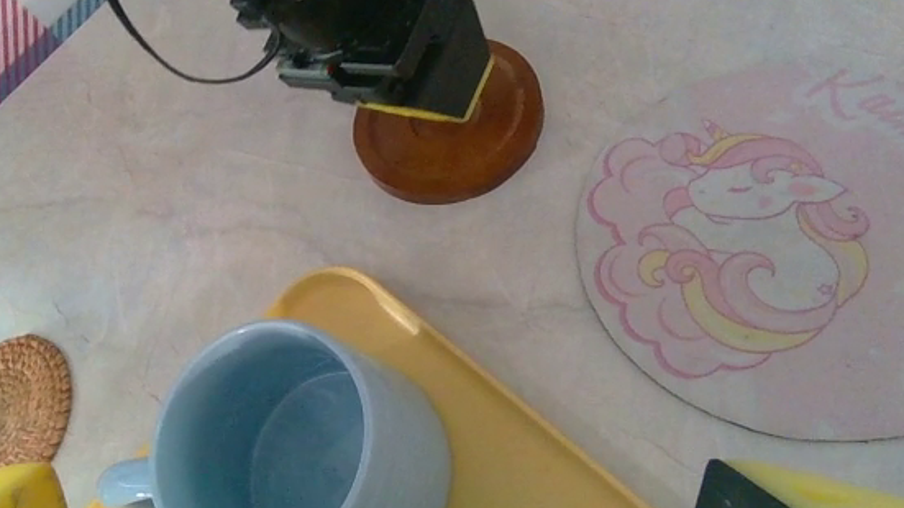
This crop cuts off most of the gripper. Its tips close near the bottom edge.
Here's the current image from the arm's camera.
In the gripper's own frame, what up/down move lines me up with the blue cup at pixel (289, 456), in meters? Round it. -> 0.15m down
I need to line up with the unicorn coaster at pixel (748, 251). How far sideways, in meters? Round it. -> 0.16m to the right
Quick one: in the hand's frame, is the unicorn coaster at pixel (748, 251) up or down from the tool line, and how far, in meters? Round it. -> 0.05m down
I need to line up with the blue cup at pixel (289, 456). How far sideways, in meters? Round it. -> 0.04m to the left
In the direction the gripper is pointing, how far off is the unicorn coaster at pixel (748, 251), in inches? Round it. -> 7in
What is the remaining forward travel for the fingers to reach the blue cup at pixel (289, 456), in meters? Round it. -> 0.17m
